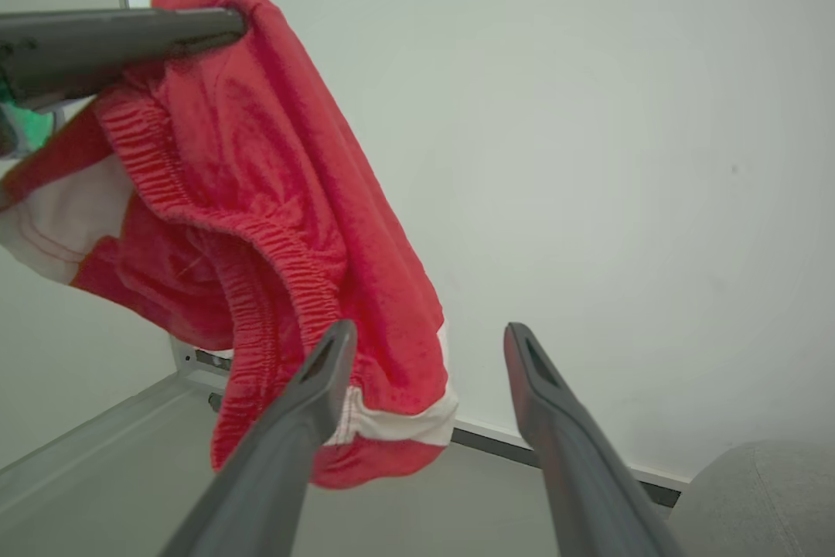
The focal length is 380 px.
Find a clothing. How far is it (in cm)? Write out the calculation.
Location: (199, 210)
Edge pixels: (107, 92), (444, 445)
Apparent size = √((444 − 107)² + (445 − 92)²) = 488 px
Real size ≈ 18.8 cm
Distance = focal length × real size ÷ apparent size = 380 × 18.8 ÷ 488 = 14.6 cm
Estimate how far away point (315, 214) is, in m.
0.15
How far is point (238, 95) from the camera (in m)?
0.14
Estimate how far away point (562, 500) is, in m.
0.07
